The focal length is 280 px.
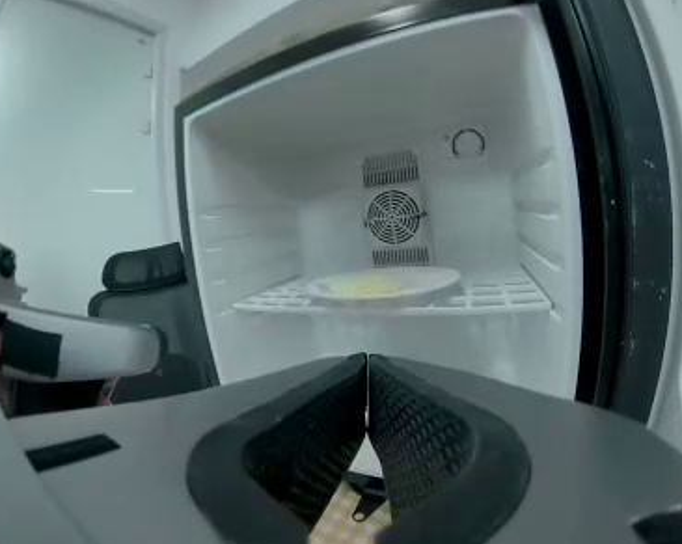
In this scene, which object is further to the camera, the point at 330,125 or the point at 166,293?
the point at 166,293

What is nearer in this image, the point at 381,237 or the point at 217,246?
the point at 217,246

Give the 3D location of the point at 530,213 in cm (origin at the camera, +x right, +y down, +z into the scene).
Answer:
(19.2, -5.5, 24.4)

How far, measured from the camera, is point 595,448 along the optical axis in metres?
0.045

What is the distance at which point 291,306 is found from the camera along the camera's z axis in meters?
0.318

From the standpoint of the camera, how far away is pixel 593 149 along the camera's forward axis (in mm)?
114

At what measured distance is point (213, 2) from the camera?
3.908ft

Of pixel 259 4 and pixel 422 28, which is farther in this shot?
pixel 259 4

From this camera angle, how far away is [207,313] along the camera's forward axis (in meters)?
0.328

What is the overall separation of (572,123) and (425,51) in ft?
0.436

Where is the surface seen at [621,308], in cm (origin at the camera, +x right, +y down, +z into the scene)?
(15.3, 2.7, 11.5)

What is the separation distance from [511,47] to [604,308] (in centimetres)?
20.7

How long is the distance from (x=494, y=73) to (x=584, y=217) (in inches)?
6.57

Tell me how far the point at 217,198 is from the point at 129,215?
4.161ft

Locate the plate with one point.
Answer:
(382, 287)

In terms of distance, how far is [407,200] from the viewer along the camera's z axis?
39.1 centimetres

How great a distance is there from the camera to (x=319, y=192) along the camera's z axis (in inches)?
17.99

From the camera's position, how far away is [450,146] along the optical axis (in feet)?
1.152
